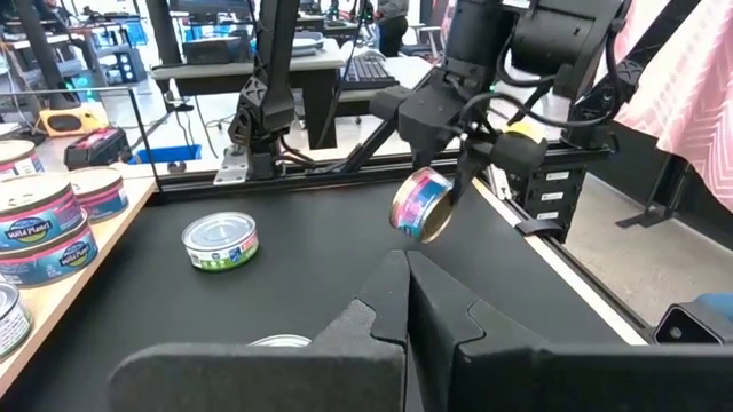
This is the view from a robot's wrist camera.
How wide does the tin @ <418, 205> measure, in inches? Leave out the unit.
2.9

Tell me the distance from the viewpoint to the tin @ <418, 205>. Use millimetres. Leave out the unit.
417

